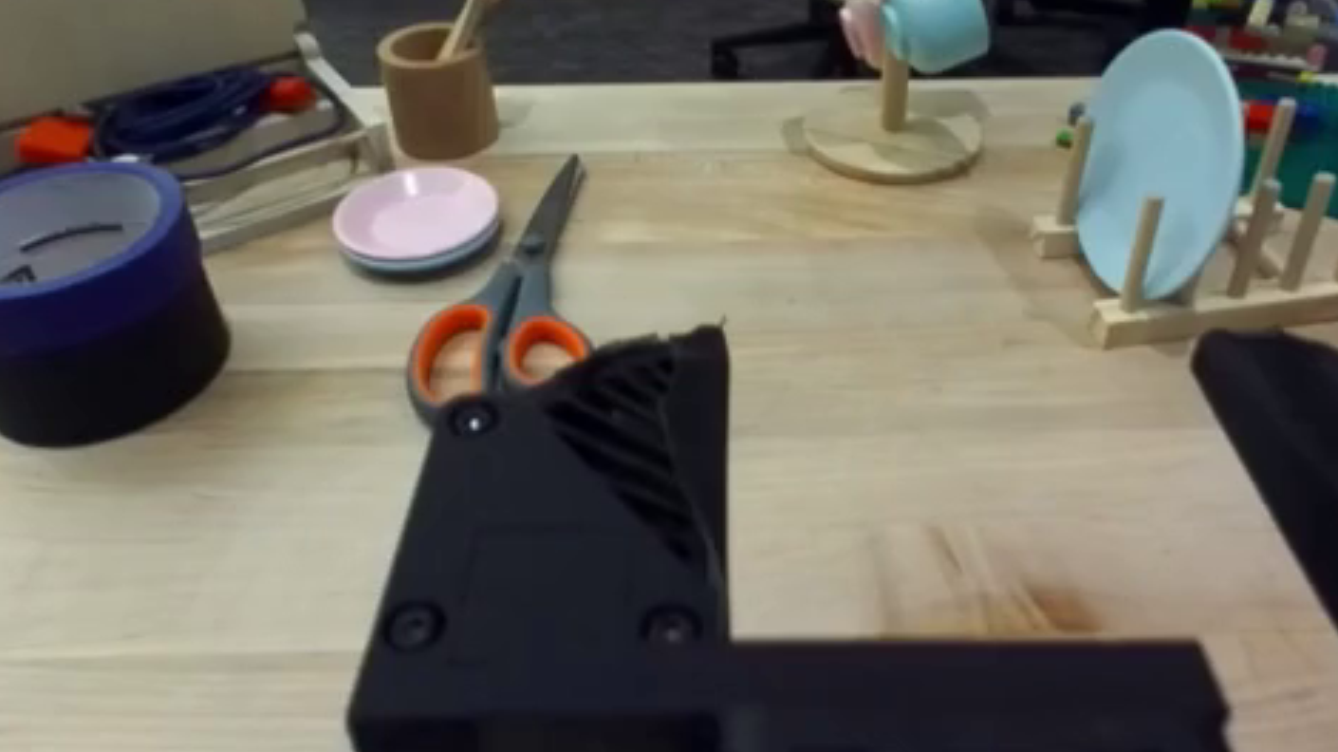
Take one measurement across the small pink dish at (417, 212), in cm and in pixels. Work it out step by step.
Physical size ≈ 7.8 cm
Edges: (333, 222), (497, 204)
Size in the image = √((497 - 333)² + (222 - 204)²) = 165 px
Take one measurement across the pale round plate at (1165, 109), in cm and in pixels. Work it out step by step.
Physical size ≈ 11.2 cm
Edges: (1151, 297), (1172, 33)
Size in the image = √((1172 - 1151)² + (297 - 33)²) = 265 px
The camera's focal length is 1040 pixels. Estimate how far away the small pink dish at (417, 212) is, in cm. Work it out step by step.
Distance from the camera = focal length · physical size / size in the image = 1040 · 7.8 / 165 = 49.2 cm
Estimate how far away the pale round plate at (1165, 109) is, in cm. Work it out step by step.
Distance from the camera = focal length · physical size / size in the image = 1040 · 11.2 / 265 = 44.0 cm
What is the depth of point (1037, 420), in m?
0.414
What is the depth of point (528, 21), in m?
2.883
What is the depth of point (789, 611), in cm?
34.3
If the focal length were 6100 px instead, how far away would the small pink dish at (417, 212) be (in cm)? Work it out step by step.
Distance from the camera = focal length · physical size / size in the image = 6100 · 7.8 / 165 = 288.4 cm
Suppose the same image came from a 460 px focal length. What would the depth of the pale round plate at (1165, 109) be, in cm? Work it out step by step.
Distance from the camera = focal length · physical size / size in the image = 460 · 11.2 / 265 = 19.4 cm
